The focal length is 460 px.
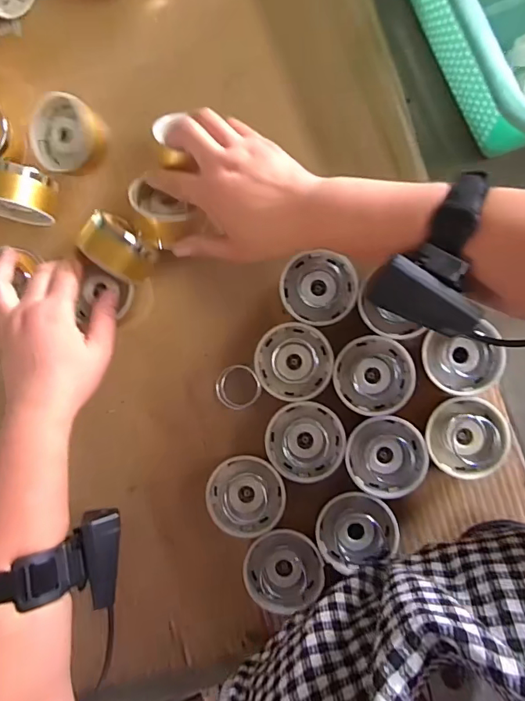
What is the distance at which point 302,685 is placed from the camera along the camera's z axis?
0.252 m

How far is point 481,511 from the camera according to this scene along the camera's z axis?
0.419 metres

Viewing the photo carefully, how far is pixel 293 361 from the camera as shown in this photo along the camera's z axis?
417 millimetres

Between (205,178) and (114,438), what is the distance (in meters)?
0.247

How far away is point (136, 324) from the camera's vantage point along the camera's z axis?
0.444 metres

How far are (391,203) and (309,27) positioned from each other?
25.7 centimetres

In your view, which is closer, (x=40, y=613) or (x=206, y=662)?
(x=40, y=613)

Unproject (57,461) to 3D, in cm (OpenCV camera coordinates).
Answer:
(-15.8, 8.5, 35.7)

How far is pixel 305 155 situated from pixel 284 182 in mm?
126

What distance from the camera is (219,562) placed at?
434mm

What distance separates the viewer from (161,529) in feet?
1.424

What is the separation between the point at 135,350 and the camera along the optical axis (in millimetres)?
439

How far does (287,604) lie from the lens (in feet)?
1.257

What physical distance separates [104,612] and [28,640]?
7.0 cm

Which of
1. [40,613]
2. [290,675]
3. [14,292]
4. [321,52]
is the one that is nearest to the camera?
[290,675]

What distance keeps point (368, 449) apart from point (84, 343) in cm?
25.8

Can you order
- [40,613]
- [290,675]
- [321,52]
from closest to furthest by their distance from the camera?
[290,675] < [40,613] < [321,52]

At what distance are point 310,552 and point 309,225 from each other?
0.882 ft

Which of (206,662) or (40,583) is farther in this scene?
(206,662)

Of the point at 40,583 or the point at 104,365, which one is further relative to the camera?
the point at 104,365

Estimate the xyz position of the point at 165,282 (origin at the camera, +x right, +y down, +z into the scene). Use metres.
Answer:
(-0.094, -0.066, 0.447)

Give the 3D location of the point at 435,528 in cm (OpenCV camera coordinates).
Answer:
(15.4, 15.9, 41.9)

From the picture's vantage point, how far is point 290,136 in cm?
44.9
